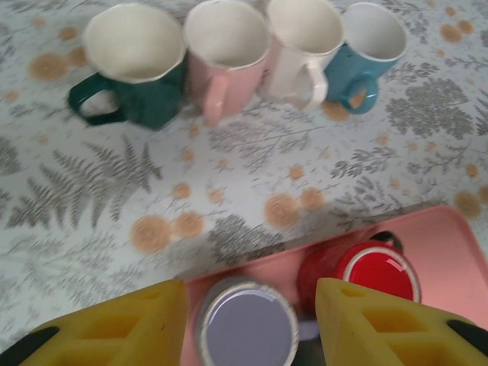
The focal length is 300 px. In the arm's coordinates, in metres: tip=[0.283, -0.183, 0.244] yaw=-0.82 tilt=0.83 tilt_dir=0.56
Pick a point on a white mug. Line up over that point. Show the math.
White mug: at (307, 28)
Spot straight below the gripper: (214, 294)
Gap right in the image: about 0.093 m
Gap up in the image: about 0.271 m
Image right, in the arm's axes = (cos(yaw), sin(yaw)) = (cos(-0.82), sin(-0.82)) = (0.682, -0.731)
Image up, in the arm's axes = (-sin(yaw), cos(yaw)) = (0.731, 0.682)
Move = gap right * image right + gap up * image up = 0.093 * (0.682, -0.731) + 0.271 * (0.731, 0.682) = (0.262, 0.117) m
Goal = tip + move = (0.283, -0.183) + (0.262, 0.117) = (0.545, -0.066) m
Length of the move = sqrt(0.262^2 + 0.117^2) = 0.287 m
Lined up already (within 0.02 m)? 0.287 >= 0.02, so no
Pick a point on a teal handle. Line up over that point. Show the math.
Teal handle: at (364, 81)
Spot straight below the gripper: (214, 294)
Gap right in the image: about 0.159 m
Gap up in the image: about 0.217 m
Image right, in the arm's axes = (cos(yaw), sin(yaw)) = (cos(-0.82), sin(-0.82)) = (0.682, -0.731)
Image up, in the arm's axes = (-sin(yaw), cos(yaw)) = (0.731, 0.682)
Move = gap right * image right + gap up * image up = 0.159 * (0.682, -0.731) + 0.217 * (0.731, 0.682) = (0.267, 0.032) m
Goal = tip + move = (0.283, -0.183) + (0.267, 0.032) = (0.550, -0.151) m
Length of the move = sqrt(0.267^2 + 0.032^2) = 0.269 m
Lined up already (within 0.02 m)? 0.269 >= 0.02, so no
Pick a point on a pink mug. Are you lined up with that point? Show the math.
Pink mug: at (227, 36)
Spot straight below the gripper: (214, 294)
Gap right in the image: about 0.006 m
Gap up in the image: about 0.249 m
Image right, in the arm's axes = (cos(yaw), sin(yaw)) = (cos(-0.82), sin(-0.82)) = (0.682, -0.731)
Image up, in the arm's axes = (-sin(yaw), cos(yaw)) = (0.731, 0.682)
Move = gap right * image right + gap up * image up = 0.006 * (0.682, -0.731) + 0.249 * (0.731, 0.682) = (0.186, 0.165) m
Goal = tip + move = (0.283, -0.183) + (0.186, 0.165) = (0.469, -0.018) m
Length of the move = sqrt(0.186^2 + 0.165^2) = 0.249 m
Lined up (within 0.02 m)? 0.249 >= 0.02, so no
